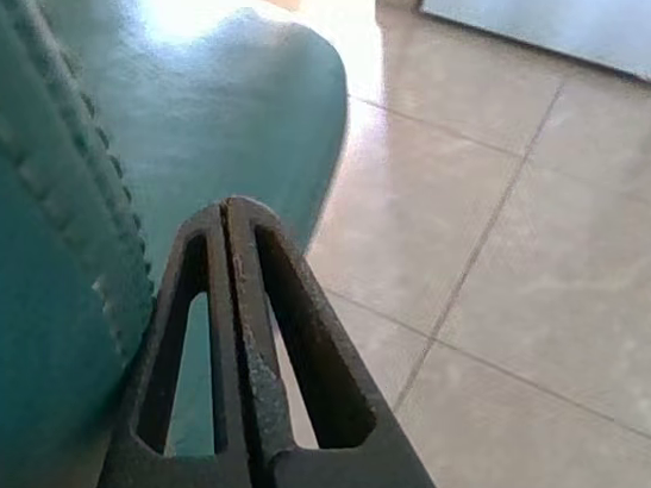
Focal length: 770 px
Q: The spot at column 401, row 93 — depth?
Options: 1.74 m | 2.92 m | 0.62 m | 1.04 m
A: 1.74 m
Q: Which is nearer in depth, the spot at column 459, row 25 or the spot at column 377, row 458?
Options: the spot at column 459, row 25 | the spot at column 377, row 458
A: the spot at column 377, row 458
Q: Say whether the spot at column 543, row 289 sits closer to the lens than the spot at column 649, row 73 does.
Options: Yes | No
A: Yes
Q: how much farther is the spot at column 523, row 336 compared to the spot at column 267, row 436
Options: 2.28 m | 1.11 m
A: 1.11 m
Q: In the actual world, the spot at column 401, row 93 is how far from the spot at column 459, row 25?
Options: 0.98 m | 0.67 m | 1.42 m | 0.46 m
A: 0.46 m
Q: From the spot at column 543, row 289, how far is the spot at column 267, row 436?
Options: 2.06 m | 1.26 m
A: 1.26 m
